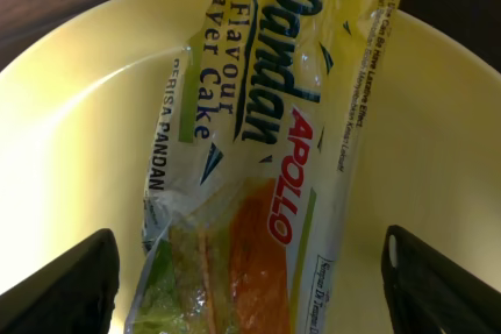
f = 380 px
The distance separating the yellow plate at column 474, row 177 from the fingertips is 2.5 inches.
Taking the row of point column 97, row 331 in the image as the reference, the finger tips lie above it.
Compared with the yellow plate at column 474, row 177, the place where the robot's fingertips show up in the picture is lower.
